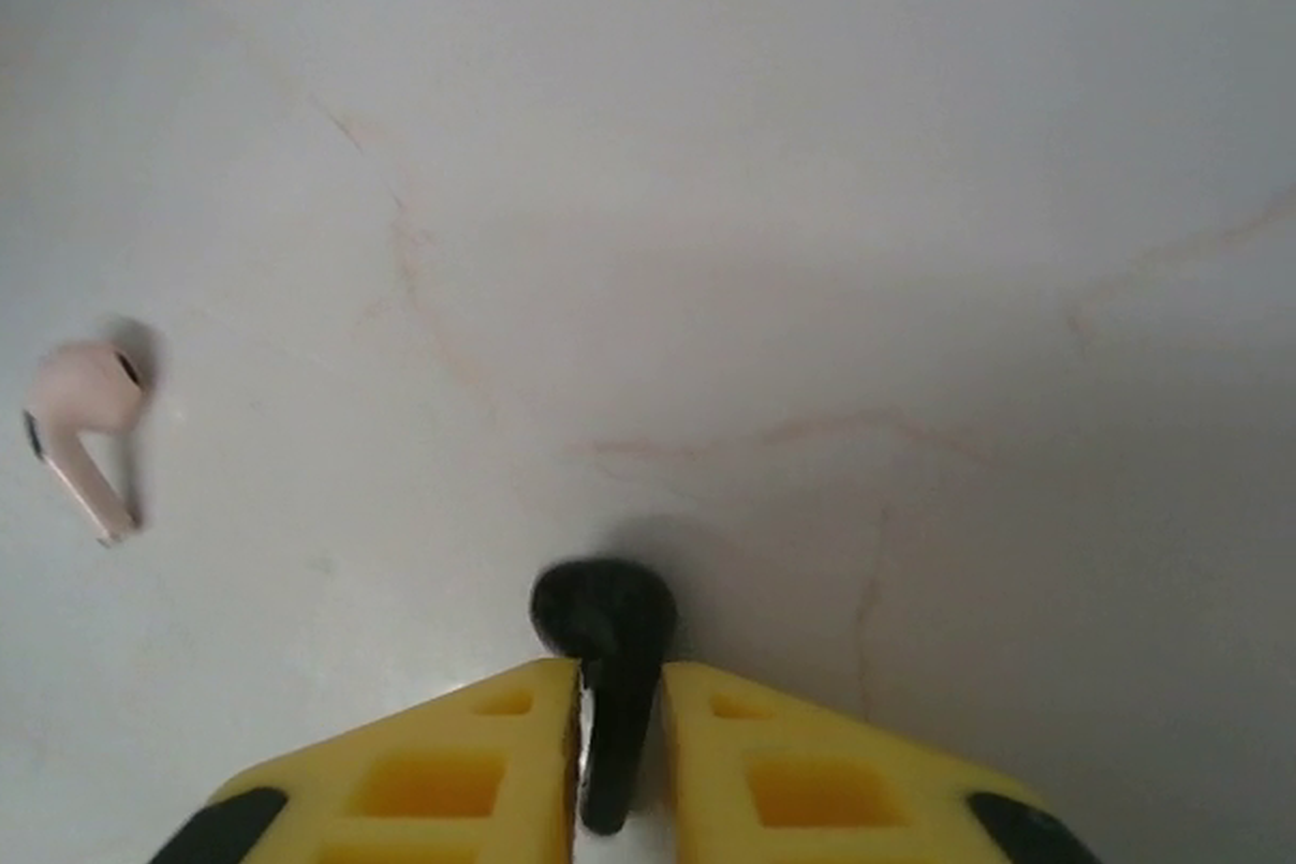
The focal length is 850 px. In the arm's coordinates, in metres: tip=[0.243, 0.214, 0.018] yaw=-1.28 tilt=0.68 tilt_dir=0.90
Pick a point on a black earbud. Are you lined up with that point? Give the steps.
Black earbud: at (604, 627)
Spot straight below the gripper: (623, 702)
Error right in the picture ~ 0.000 m
Error up in the picture ~ 0.009 m
Picture right, in the arm's axes = (cos(yaw), sin(yaw)) = (cos(-1.28), sin(-1.28)) = (0.287, -0.958)
Picture up, in the arm's axes = (-sin(yaw), cos(yaw)) = (0.958, 0.287)
Move = error right * picture right + error up * picture up = 0.000 * (0.287, -0.958) + 0.009 * (0.958, 0.287) = (0.009, 0.003) m
New position = tip + move = (0.243, 0.214) + (0.009, 0.003) = (0.252, 0.217) m
Distance to move = sqrt(0.009**2 + 0.003**2) = 0.009 m
Lined up (within 0.02 m)? 0.009 < 0.02, so yes
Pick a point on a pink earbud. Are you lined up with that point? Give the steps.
Pink earbud: at (82, 419)
Spot straight below the gripper: (623, 702)
Error right in the picture ~ -0.095 m
Error up in the picture ~ 0.033 m
Picture right, in the arm's axes = (cos(yaw), sin(yaw)) = (cos(-1.28), sin(-1.28)) = (0.287, -0.958)
Picture up, in the arm's axes = (-sin(yaw), cos(yaw)) = (0.958, 0.287)
Move = error right * picture right + error up * picture up = -0.095 * (0.287, -0.958) + 0.033 * (0.958, 0.287) = (0.004, 0.100) m
New position = tip + move = (0.243, 0.214) + (0.004, 0.100) = (0.247, 0.314) m
Distance to move = sqrt(0.004**2 + 0.100**2) = 0.100 m
Lined up (within 0.02 m)? 0.100 >= 0.02, so no
